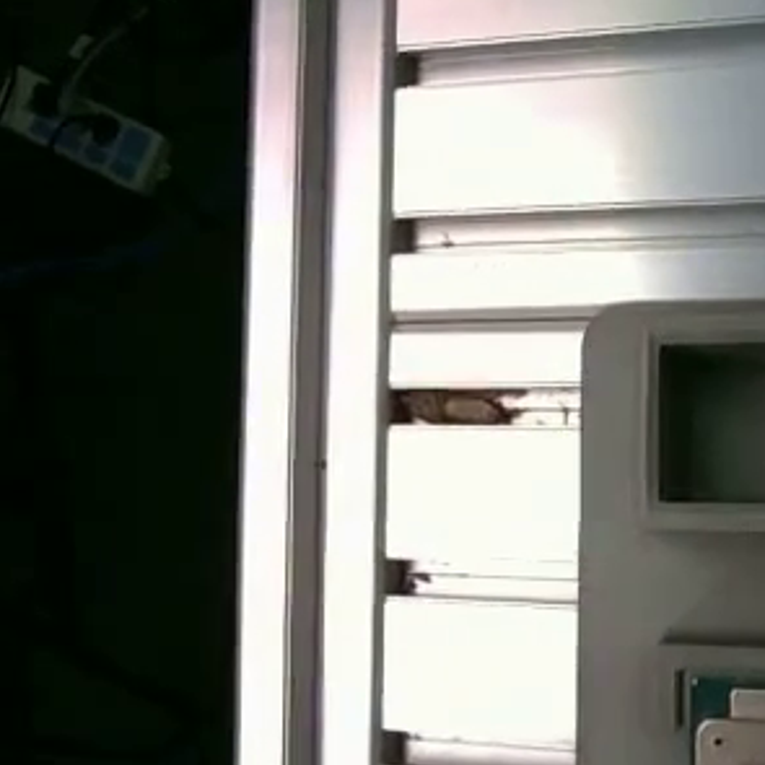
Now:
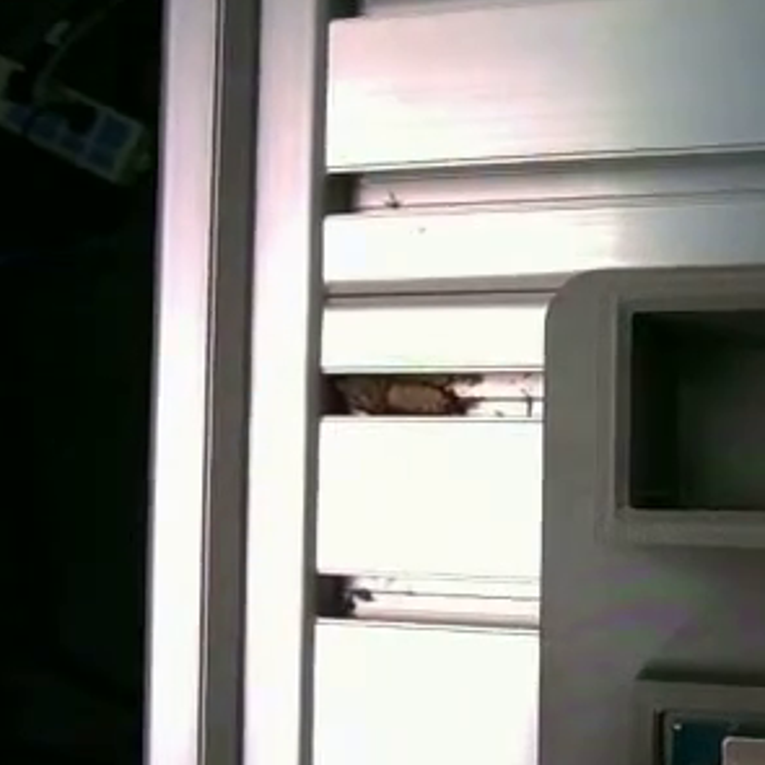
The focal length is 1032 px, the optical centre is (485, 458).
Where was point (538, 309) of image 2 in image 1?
[574, 335]
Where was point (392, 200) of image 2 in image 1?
[447, 240]
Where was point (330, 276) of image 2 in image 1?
[397, 305]
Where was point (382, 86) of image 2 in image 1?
[440, 145]
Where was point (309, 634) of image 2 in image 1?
[379, 610]
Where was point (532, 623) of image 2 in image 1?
[572, 599]
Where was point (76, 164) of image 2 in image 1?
[99, 175]
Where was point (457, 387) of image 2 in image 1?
[505, 400]
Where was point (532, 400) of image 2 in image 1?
[568, 411]
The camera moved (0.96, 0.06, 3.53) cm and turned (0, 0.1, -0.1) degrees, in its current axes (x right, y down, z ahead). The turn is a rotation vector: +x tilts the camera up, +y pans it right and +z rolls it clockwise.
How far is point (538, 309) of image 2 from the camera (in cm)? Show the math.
Match in image 1: (574, 335)
Lens distortion: small
With the camera's turn undone = (574, 335) rotated by (0, -0.1, 0.1) degrees = (572, 335)
Disparity in x = 572 - 538 = 34 px
Pixels from centre = 572 - 485 = 87 px
Depth = (focal length * move right - pixels from centre * move ahead) / disparity = (1032 * 0.96 - 87 * 3.53) / 34 = (990.72 - 307.11) / 34 = 683.61 / 34 = 20.1 cm
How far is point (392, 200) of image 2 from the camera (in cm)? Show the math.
Match in image 1: (447, 240)
Lens distortion: small
With the camera's turn undone = (447, 240) rotated by (0, -0.1, 0.1) degrees = (446, 240)
Disparity in x = 446 - 392 = 54 px
Pixels from centre = 446 - 485 = -39 px
Depth = (focal length * move right - pixels from centre * move ahead) / disparity = (1032 * 0.96 - (-39) * 3.53) / 54 = (990.72 - (-137.67)) / 54 = 1128.39 / 54 = 20.9 cm
